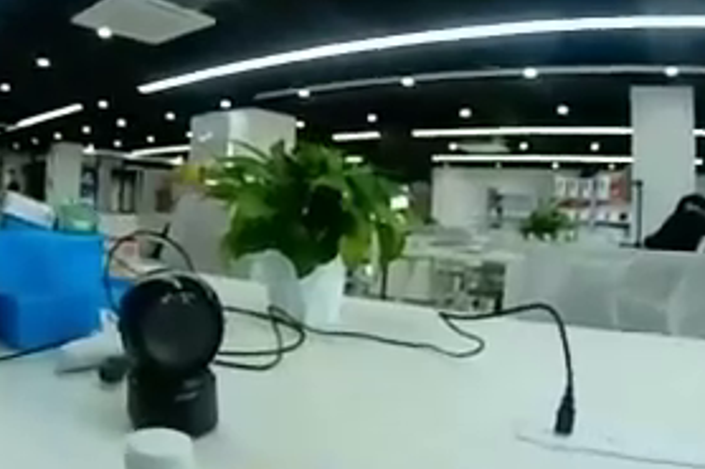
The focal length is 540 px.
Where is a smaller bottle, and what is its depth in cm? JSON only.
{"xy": [161, 457], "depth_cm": 17.7}
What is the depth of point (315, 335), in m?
0.841
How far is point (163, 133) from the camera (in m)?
5.186
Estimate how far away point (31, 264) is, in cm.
56.8
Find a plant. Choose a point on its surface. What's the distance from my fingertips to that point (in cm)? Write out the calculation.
Where the fingertips would meet: pixel (404, 442), depth ≈ 12.8 cm
Plant: pixel (305, 204), depth ≈ 84.6 cm
Forward = object depth − fingertip depth = 84.6 − 12.8 = 71.8 cm
Right of the fingertips ≈ -9.8 cm
Down from the fingertips ≈ -8.8 cm
Distance = √(forward² + right² + down²) = √(71.8² + (-9.8)² + (-8.8)²) = 73.0 cm
